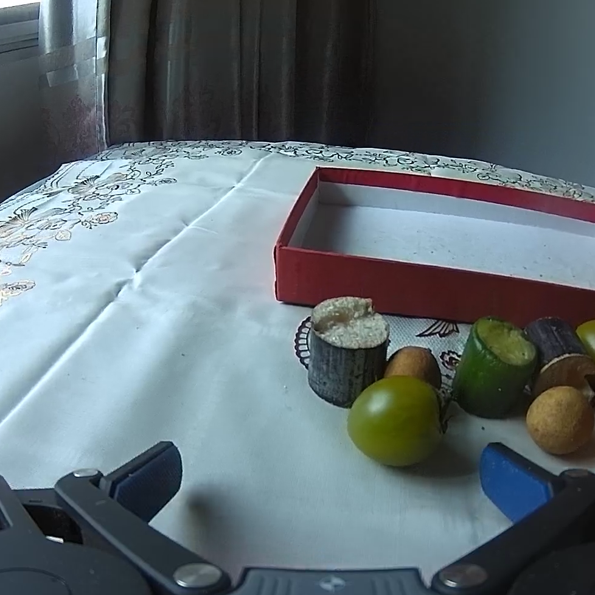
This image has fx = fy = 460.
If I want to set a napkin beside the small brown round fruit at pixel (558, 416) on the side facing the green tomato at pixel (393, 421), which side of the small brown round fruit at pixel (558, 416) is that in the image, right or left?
left
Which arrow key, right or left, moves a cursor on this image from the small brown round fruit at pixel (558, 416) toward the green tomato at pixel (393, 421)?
left
